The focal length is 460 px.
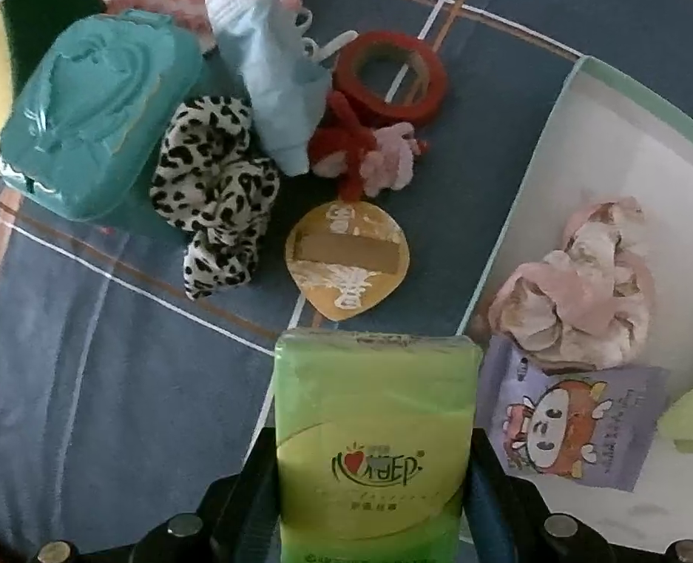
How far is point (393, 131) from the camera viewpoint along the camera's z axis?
18.9 centimetres

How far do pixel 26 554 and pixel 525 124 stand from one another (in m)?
0.382

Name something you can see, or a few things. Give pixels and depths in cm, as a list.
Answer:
- blue mask (270,71): 13.9 cm
- leopard scrunchie (211,198): 15.1 cm
- white tray (602,94): 20.0 cm
- purple packet (572,420): 15.8 cm
- pink scrunchie (580,280): 16.5 cm
- gold fan-shaped card (347,260): 18.8 cm

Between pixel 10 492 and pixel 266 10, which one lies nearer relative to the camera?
pixel 266 10

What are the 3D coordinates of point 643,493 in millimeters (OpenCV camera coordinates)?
(154, 107, 180)

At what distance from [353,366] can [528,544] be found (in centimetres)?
5.1

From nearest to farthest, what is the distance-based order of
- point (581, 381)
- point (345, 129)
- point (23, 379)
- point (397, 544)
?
point (397, 544)
point (581, 381)
point (345, 129)
point (23, 379)

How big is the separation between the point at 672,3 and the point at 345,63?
0.856ft

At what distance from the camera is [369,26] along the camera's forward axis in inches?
8.83

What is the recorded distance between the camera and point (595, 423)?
163 millimetres

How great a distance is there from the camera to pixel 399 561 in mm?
95

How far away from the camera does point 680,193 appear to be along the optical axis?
7.84 inches

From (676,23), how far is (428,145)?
231 millimetres

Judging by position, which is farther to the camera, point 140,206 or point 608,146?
point 608,146

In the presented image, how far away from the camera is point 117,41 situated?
0.139 meters

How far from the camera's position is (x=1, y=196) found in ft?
0.743

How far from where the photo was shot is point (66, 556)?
0.060 metres

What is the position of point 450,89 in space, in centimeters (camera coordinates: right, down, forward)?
(5.2, -10.0, 21.6)
